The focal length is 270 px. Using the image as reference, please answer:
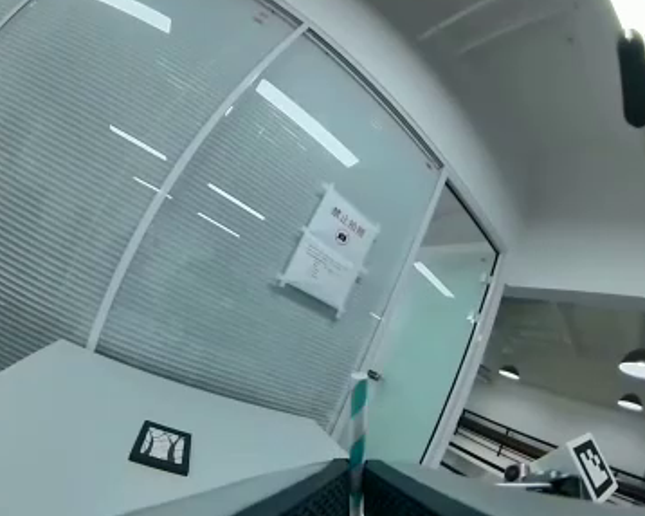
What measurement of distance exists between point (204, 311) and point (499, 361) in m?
6.146

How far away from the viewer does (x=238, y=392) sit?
1.017 m

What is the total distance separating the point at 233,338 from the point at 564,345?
5820 millimetres

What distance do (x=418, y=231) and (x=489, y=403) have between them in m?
6.014

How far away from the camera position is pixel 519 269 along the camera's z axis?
201.4 cm

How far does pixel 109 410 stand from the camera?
0.483 metres

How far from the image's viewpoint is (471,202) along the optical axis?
1.817 meters

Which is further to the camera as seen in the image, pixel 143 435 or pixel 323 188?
pixel 323 188

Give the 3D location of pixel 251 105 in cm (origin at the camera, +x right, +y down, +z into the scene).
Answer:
(-30.2, -64.9, 113.2)

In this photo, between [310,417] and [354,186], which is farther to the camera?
[354,186]

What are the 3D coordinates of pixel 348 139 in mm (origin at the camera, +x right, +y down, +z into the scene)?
(119, -589, 1354)

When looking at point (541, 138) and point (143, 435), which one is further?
point (541, 138)

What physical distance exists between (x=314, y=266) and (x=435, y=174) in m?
1.042

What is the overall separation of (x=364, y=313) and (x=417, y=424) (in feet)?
3.573

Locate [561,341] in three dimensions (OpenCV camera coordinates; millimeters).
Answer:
(4518, 1347, 3827)

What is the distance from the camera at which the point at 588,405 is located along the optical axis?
3.385 metres

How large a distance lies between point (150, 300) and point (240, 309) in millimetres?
337

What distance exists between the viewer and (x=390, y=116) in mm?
1502

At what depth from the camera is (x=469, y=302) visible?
1954 mm

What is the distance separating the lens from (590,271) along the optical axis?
59.34 inches

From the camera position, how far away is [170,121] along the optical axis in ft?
3.233

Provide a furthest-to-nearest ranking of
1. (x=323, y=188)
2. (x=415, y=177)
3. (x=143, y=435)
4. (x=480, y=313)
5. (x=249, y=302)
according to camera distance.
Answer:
(x=480, y=313), (x=415, y=177), (x=323, y=188), (x=249, y=302), (x=143, y=435)

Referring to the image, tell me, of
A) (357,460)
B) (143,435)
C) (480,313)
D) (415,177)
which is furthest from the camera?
(480,313)
